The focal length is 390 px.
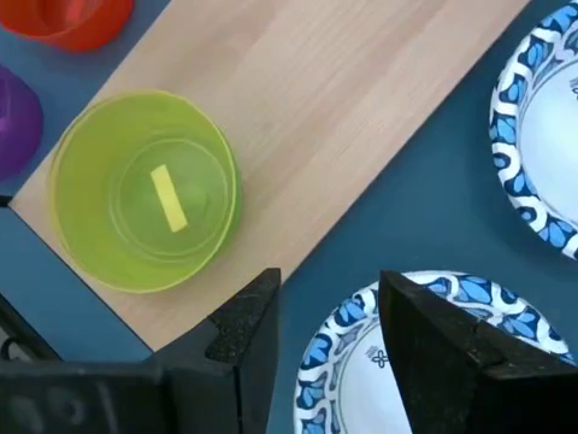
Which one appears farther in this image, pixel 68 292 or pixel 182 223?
pixel 68 292

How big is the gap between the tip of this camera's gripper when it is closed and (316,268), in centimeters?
18.6

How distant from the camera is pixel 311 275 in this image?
0.293 m

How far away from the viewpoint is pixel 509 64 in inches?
9.94

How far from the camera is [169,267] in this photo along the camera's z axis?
0.260 meters

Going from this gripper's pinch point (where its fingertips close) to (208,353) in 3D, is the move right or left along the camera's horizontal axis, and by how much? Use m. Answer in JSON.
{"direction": "left", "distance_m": 0.025}

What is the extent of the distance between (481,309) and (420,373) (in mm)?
204

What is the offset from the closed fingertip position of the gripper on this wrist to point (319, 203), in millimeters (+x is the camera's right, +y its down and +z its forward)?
(9, -29, 161)

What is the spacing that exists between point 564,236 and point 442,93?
4.74 inches

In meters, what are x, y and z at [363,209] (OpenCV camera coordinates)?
(0.055, -0.006, 0.290)

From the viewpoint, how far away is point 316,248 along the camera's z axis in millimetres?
293

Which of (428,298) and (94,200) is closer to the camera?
(428,298)

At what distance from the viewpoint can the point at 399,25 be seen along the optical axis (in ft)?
0.878

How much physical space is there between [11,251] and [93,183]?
14.9cm

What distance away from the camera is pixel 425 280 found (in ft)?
0.833

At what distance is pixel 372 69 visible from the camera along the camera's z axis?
0.269 meters

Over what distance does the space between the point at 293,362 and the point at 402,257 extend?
0.378ft

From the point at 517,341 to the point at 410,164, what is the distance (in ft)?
0.772

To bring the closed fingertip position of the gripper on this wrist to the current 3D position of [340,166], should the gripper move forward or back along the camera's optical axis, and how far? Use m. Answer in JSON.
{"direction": "forward", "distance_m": 0.160}

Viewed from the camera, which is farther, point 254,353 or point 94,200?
point 94,200

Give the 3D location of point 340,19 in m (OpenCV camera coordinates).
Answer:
(0.036, -0.140, 0.275)

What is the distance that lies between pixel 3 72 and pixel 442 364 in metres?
0.384

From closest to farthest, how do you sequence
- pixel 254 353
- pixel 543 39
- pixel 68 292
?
1. pixel 254 353
2. pixel 543 39
3. pixel 68 292

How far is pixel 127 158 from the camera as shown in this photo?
0.889ft

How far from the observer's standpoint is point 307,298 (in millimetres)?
294

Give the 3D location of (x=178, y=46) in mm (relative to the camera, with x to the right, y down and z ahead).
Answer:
(-83, -128, 293)

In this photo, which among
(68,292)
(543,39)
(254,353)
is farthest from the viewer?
(68,292)
